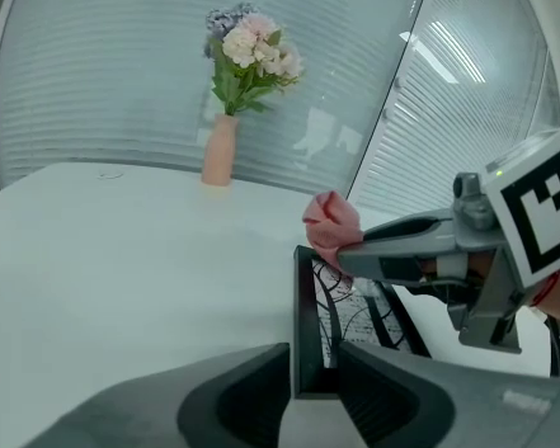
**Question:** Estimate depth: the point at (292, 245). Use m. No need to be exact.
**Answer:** 0.23 meters.

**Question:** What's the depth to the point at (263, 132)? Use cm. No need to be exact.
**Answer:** 42 centimeters.

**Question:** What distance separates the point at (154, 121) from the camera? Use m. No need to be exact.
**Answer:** 0.36 meters.

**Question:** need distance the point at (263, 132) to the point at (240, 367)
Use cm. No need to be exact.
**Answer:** 45 centimeters.

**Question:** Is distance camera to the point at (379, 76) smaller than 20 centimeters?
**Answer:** No.

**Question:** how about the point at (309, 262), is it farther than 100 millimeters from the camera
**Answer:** Yes.

